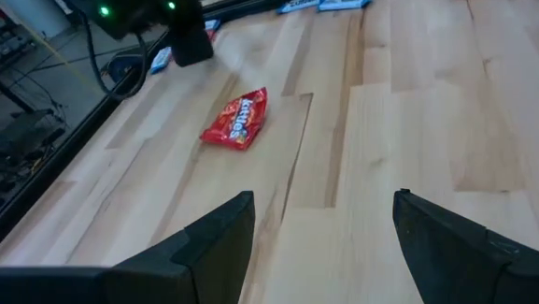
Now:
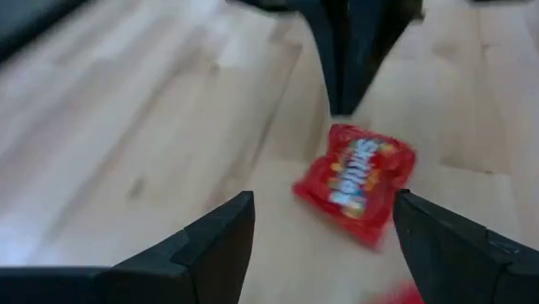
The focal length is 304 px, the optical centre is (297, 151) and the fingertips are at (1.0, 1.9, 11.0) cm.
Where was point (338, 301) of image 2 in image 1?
out of view
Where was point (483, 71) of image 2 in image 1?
[487, 87]
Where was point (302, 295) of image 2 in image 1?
out of view
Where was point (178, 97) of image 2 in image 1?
[210, 163]
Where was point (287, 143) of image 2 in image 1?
[308, 192]
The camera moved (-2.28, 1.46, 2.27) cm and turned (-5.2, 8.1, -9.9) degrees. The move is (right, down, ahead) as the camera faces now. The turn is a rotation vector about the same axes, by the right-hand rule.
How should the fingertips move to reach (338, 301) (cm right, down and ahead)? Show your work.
Match in image 1: out of view, so can't triangulate
Depth by eye ≈ 16.0 cm
Right of the camera = (x - centre x) · depth / focal length = (338 - 297) · 16.0 / 304 = 2.2 cm
Down from the camera = (y - centre y) · depth / focal length = (301 - 151) · 16.0 / 304 = 7.9 cm
From the fingertips = (right, down, depth) - fingertips = (2.2, 7.9, 16.0) - (1.0, 1.9, 11.0) = (1.2, 6.0, 5.0) cm
Between the fingers? no
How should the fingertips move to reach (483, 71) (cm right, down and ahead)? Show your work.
Match in image 1: (487, 87)
Lens distortion: small
With the camera's turn undone = (487, 87) rotated by (5.2, -8.1, 9.9) degrees = (444, 92)
Disparity in x = 444 - 483 = -39 px
Pixels from centre = 444 - 297 = 147 px
Depth = (focal length · move right - pixels from centre · move ahead) / disparity = (304 · (-2.28) - 147 · 2.27) / (-39) = (-693.12 - 333.69) / (-39) = -1026.81 / (-39) = 26.3 cm
Right of the camera ≈ 16.2 cm
Down from the camera ≈ -7.0 cm
From the fingertips = (right, down, depth) - fingertips = (16.2, -7.0, 26.3) - (1.0, 1.9, 11.0) = (15.2, -8.9, 15.3) cm
Between the fingers? no
